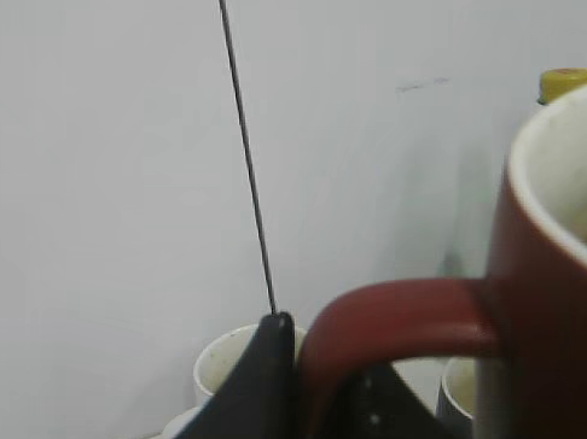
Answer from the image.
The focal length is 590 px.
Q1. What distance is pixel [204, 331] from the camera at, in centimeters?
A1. 45.0 cm.

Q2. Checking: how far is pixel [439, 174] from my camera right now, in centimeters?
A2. 47.0 cm.

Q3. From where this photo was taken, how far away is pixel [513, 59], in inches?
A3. 18.0 in.

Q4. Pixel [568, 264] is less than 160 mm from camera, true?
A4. Yes.

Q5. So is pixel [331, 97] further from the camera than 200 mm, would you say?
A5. Yes.

